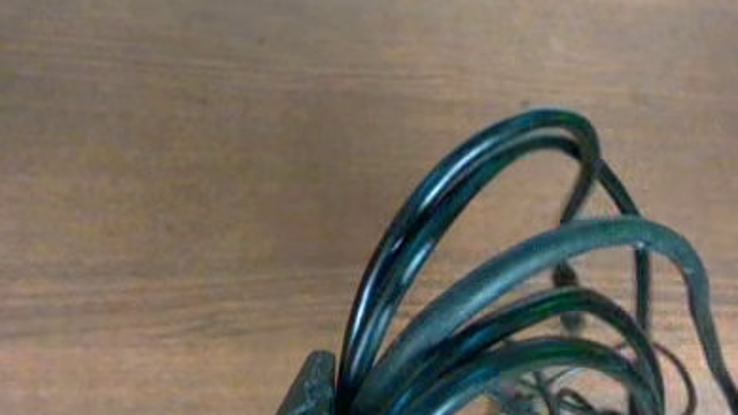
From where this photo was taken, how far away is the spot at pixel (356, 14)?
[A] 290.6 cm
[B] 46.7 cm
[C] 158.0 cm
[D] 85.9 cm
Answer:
[B]
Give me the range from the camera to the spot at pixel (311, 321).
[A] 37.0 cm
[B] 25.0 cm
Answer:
[A]
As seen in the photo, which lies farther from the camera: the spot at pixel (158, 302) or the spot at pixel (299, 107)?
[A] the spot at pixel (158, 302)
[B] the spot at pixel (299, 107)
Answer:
[B]
